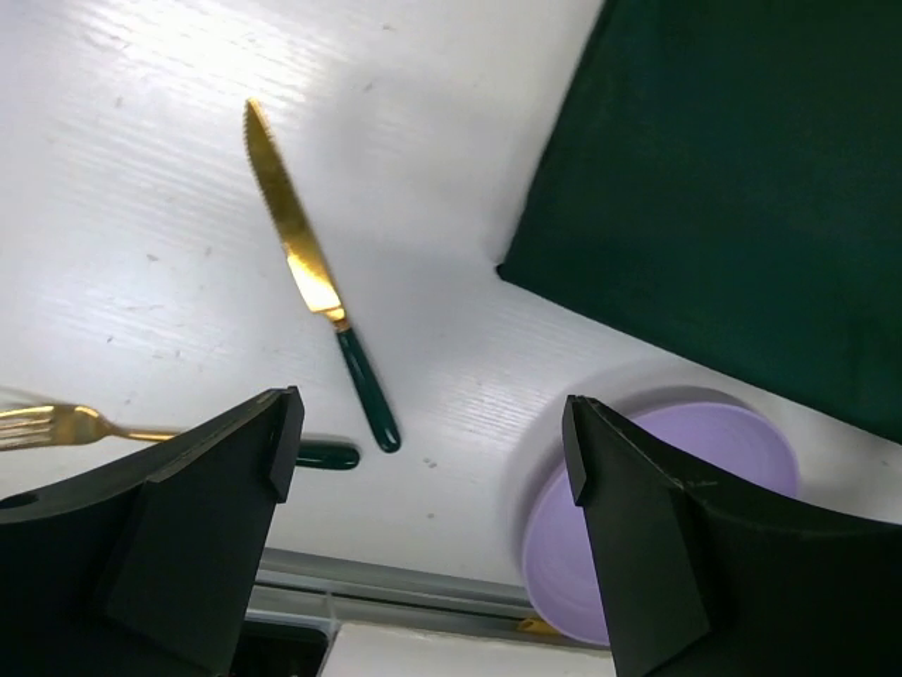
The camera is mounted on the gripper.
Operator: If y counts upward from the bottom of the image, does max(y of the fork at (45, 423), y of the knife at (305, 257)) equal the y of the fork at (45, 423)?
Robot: No
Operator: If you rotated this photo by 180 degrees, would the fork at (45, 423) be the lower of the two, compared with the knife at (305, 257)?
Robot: No
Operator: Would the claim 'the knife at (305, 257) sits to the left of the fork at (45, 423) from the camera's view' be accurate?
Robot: No
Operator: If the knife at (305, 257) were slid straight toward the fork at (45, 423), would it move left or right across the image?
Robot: Left
